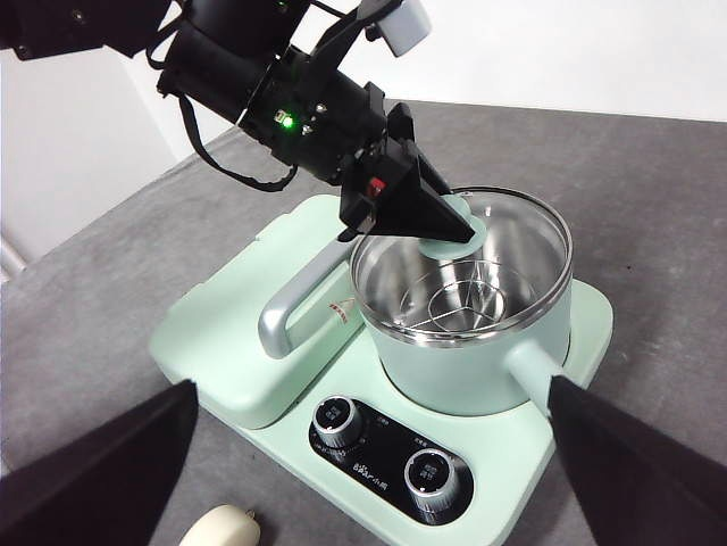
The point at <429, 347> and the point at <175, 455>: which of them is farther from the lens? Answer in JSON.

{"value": "point at <429, 347>"}

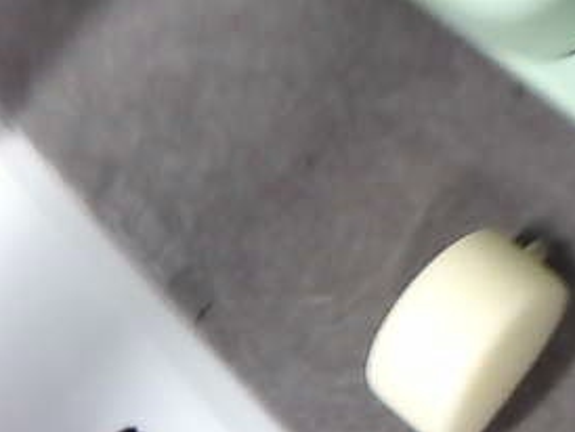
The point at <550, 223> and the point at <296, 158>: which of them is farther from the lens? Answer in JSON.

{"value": "point at <296, 158>"}

